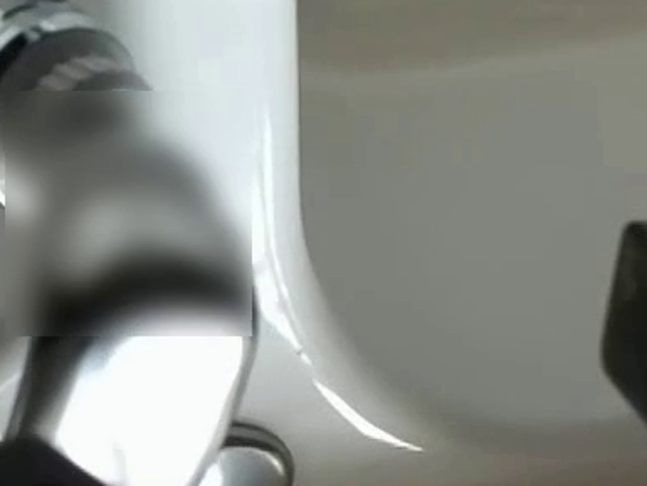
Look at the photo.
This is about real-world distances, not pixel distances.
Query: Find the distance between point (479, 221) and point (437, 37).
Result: about 12.3 cm
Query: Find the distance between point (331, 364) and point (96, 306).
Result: about 27.4 cm
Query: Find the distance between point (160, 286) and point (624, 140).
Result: about 53.6 cm
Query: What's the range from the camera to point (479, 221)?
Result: about 60.2 cm
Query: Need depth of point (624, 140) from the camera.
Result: about 65.5 cm
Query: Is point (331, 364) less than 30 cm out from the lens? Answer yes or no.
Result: no
